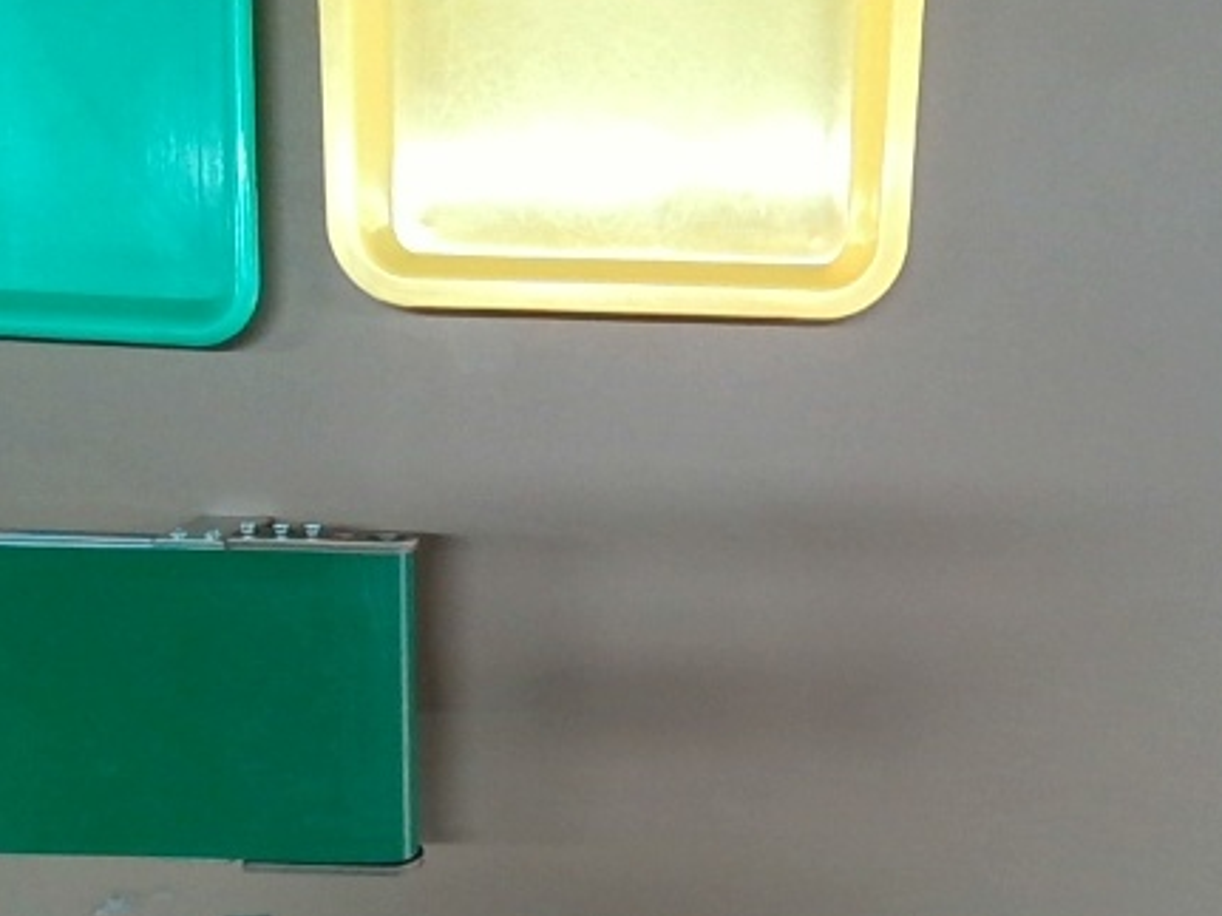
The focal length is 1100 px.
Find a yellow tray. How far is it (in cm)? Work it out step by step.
Position in the image: (622, 89)
Opposite edges: (324, 93), (917, 93)
Size in pixels = 917 − 324 = 593 px
Real size ≈ 26.6 cm
Depth = focal length × real size / size in pixels = 1100 × 26.6 / 593 = 49.3 cm
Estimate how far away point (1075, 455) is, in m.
0.55
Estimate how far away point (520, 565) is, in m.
0.56
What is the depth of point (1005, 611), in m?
0.57
